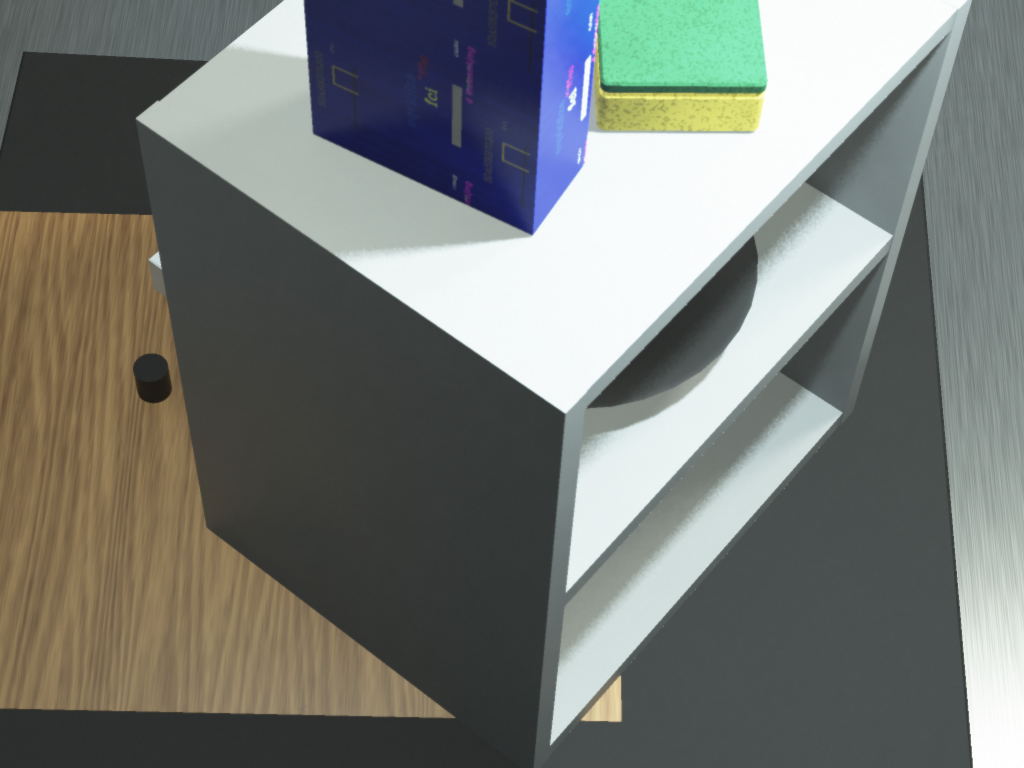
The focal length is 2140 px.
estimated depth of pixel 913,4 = 0.886 m
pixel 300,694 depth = 1.046 m
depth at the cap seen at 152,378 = 1.124 m
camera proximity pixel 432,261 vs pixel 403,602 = pixel 432,261
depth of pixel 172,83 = 1.268 m
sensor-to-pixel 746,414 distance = 1.132 m
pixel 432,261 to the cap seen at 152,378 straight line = 0.360 m
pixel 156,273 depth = 1.165 m
